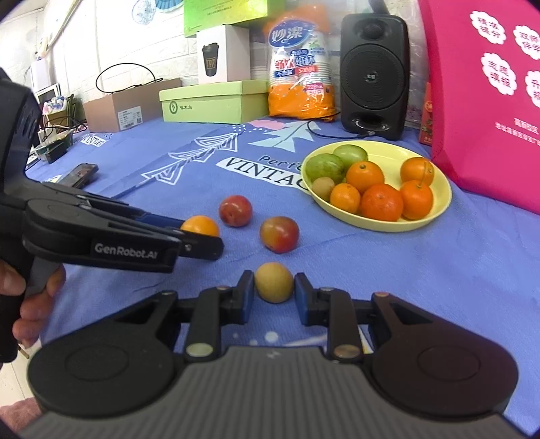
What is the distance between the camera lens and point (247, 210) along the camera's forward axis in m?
0.232

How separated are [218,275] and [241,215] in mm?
65

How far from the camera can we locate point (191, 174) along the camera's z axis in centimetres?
33.5

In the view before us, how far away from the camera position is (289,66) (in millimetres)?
464

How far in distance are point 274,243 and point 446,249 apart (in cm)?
15.9

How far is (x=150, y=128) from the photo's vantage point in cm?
57.7

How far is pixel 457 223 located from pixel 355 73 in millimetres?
305

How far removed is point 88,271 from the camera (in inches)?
7.37

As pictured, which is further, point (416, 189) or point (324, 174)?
point (324, 174)

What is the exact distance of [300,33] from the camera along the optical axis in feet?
1.391

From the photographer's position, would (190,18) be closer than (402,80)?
No

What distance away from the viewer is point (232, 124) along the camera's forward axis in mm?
515

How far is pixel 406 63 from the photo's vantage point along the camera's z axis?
1.039ft

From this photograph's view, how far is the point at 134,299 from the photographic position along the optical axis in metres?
0.165

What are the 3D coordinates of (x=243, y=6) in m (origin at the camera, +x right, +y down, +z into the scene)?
(-0.064, -0.472, 0.414)

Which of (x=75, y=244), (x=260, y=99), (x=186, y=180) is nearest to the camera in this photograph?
(x=75, y=244)

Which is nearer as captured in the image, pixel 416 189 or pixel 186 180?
pixel 416 189

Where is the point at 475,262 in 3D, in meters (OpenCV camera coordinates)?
(0.187, 0.042, 0.171)

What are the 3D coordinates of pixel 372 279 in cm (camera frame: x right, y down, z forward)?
(7.6, 4.8, 17.4)

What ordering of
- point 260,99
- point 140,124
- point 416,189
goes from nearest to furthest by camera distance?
1. point 416,189
2. point 260,99
3. point 140,124

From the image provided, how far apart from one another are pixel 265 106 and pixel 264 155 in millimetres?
228

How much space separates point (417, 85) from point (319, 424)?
0.588m

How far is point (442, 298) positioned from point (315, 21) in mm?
551
